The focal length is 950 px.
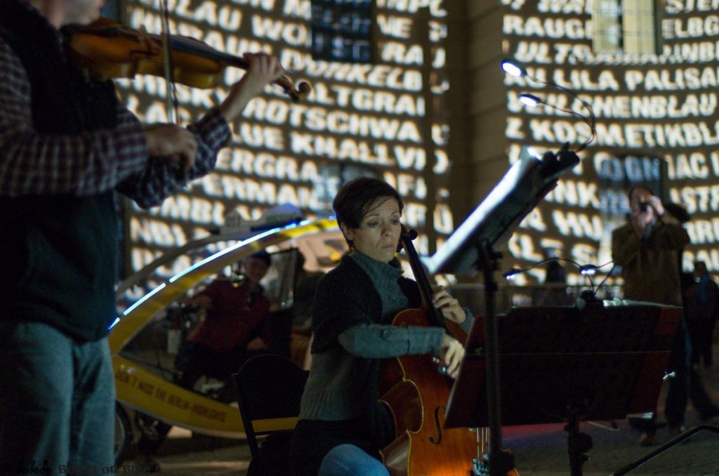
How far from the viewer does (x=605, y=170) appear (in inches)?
628

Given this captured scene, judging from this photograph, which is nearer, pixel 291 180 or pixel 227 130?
pixel 227 130

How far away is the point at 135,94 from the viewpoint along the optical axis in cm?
1429

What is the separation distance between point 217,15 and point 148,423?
9771mm

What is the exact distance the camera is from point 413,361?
365 centimetres

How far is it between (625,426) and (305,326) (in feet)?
10.0

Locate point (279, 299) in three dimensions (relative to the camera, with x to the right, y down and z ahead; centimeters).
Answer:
(-64, 49, 755)

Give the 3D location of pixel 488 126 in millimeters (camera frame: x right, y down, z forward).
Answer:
(2200, -1912, 16281)

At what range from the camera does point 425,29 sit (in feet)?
54.4

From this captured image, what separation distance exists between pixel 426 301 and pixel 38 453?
199cm

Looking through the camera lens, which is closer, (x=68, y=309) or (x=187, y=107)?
(x=68, y=309)

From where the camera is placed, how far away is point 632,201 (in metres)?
7.73

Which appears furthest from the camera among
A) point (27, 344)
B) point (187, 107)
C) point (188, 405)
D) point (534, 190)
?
point (187, 107)

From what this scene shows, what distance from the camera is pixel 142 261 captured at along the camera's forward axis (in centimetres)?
1441

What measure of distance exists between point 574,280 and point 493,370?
40.8ft

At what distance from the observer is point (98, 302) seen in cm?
222

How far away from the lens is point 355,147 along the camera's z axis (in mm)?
15914

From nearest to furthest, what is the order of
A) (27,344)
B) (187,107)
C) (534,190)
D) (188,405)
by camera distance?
(27,344) < (534,190) < (188,405) < (187,107)

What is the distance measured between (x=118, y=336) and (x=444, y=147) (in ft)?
34.7

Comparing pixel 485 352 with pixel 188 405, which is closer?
pixel 485 352

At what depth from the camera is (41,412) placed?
2.09m

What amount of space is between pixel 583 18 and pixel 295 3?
4.92m

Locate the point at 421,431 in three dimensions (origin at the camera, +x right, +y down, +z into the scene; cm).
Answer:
(23, 71, 348)
